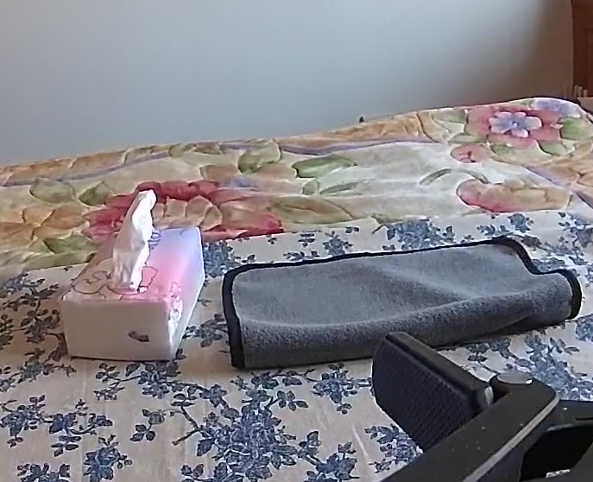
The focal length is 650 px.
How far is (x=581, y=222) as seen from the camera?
0.720m

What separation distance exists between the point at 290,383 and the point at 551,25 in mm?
1810

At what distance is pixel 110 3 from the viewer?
1636 mm

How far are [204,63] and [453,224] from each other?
1215 millimetres

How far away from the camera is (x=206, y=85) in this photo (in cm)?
177.2

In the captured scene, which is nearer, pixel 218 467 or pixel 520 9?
pixel 218 467

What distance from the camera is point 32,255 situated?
0.727 m

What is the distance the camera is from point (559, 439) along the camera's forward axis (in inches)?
3.76

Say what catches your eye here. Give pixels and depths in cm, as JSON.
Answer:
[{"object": "floral quilt", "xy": [337, 180], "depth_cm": 96.0}, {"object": "blue-flowered cloth", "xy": [164, 421], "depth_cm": 41.5}]

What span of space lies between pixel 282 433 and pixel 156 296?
14.6cm

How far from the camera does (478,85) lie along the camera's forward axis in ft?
6.254

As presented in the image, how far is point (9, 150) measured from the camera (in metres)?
1.742

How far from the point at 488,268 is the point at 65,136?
4.843 ft

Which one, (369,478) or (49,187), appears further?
(49,187)

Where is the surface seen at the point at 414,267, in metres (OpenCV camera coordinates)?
(0.114, 0.026, 0.614)

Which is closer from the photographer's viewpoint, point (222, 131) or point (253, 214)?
point (253, 214)

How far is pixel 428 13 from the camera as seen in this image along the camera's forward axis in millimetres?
1796

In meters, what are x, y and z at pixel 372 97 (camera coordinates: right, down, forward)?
(0.232, -0.417, 1.865)
